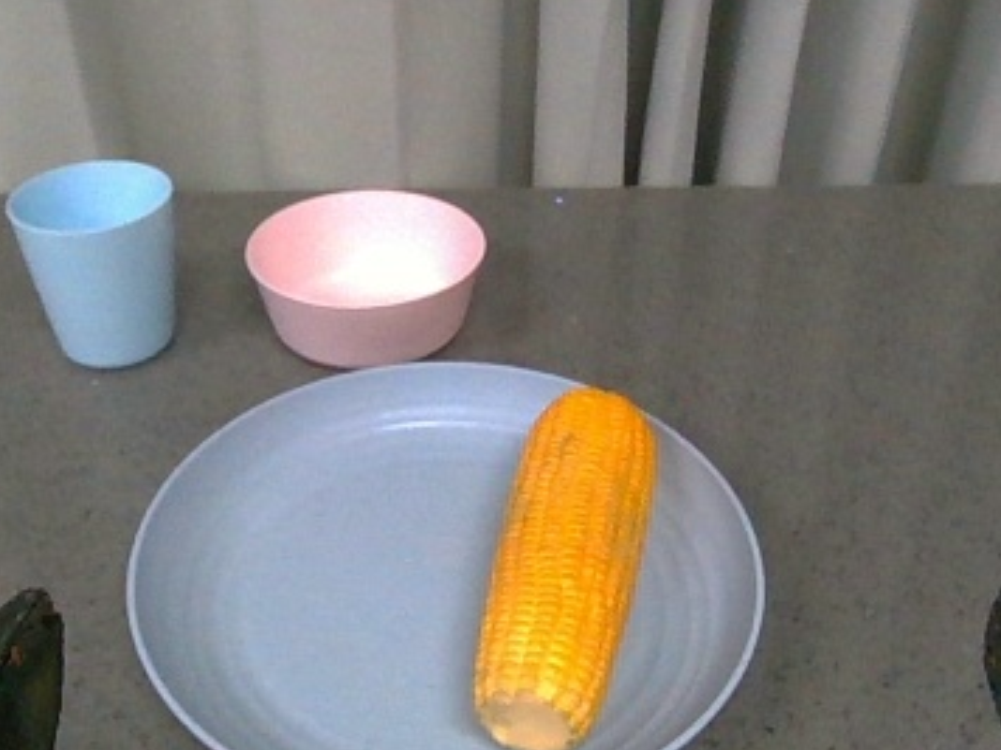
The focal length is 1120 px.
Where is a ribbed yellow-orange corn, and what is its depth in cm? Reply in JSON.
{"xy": [580, 498], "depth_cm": 39.0}
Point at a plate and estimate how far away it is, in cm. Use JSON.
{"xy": [310, 554], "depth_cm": 43.4}
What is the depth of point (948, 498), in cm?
46.7
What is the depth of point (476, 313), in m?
0.593
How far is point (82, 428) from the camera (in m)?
0.513
